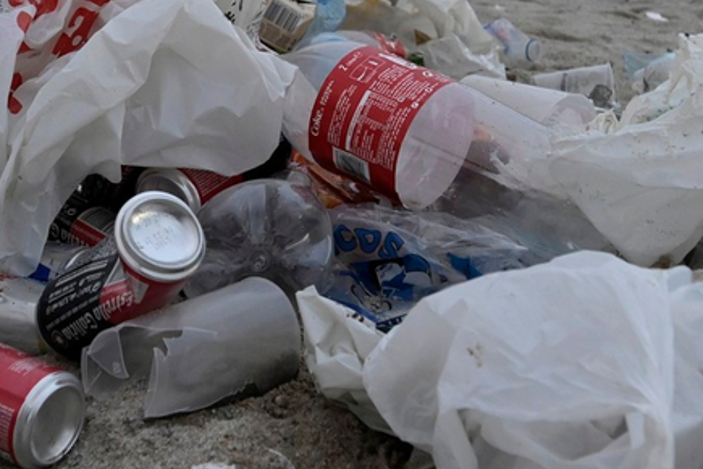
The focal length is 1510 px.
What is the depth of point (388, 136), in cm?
95.1
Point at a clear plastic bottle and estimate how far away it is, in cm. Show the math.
Pixel: (427, 143)
Edge pixels: (288, 59), (608, 246)
Apparent size = √((608 - 288)² + (246 - 59)²) = 371 px
Physical size ≈ 24.0 cm
Depth = focal length · physical size / apparent size = 1510 · 24.0 / 371 = 97.7 cm
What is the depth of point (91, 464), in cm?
78.8
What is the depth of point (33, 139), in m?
0.94
